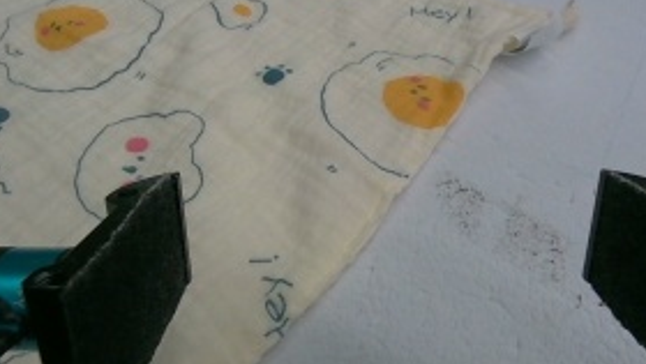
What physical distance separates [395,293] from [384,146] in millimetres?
63

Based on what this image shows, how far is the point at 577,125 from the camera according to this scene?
20.4 cm

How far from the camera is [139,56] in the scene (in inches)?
9.03

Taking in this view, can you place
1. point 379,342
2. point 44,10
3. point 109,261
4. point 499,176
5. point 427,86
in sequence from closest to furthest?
point 109,261, point 379,342, point 499,176, point 427,86, point 44,10

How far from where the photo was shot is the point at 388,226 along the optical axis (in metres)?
0.170

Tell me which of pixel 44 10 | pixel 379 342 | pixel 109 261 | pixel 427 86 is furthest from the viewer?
pixel 44 10

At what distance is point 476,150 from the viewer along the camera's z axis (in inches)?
7.60

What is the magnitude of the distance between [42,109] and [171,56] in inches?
2.30

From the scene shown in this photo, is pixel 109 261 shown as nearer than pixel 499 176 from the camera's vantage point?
Yes

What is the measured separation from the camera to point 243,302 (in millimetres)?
151

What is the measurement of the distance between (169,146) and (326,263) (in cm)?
7.9

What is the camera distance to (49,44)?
23.4 centimetres

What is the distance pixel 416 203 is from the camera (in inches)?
6.93

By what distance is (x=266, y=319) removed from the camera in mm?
148

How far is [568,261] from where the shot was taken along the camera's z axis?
161 mm

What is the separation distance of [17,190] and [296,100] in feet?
0.356

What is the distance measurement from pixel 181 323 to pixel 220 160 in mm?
65

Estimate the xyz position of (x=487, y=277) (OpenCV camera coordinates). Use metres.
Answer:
(0.052, 0.030, 0.157)

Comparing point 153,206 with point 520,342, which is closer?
point 153,206

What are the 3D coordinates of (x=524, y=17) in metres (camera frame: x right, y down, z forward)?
(0.104, -0.085, 0.255)

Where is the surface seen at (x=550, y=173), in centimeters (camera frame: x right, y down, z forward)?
(8.5, -0.3, 18.6)

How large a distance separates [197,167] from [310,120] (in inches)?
1.91
